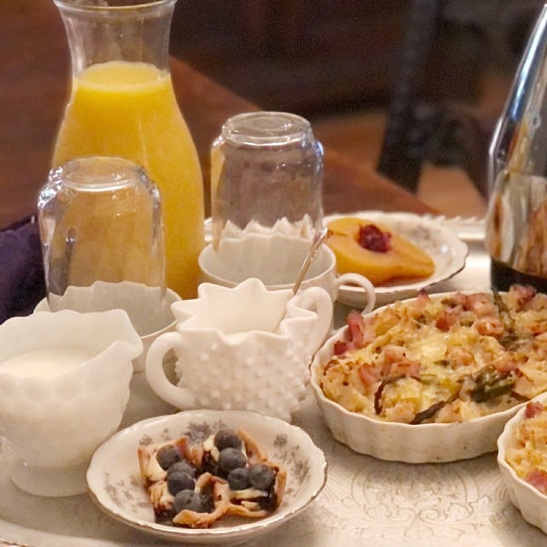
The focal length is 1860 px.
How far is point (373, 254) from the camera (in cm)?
126.8
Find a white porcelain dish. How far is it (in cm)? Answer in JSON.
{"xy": [407, 432], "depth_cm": 106.0}
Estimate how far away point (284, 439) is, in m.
1.035
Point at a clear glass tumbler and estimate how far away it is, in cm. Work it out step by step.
Position in the image: (103, 240)
Edge pixels: (77, 158), (141, 335)
Size in the image = √((141 − 77)² + (335 − 158)²) = 188 px
Physical size ≈ 11.3 cm
Depth = focal length × physical size ÷ size in the image = 1860 × 11.3 ÷ 188 = 111.8 cm
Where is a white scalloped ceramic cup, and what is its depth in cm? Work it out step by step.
Position in the image: (242, 349)
Edge pixels: (148, 377), (332, 320)
Size in the image = √((332 − 148)² + (377 − 320)²) = 193 px
Physical size ≈ 11.0 cm
Depth = focal length × physical size ÷ size in the image = 1860 × 11.0 ÷ 193 = 106.0 cm
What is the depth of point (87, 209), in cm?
111.1
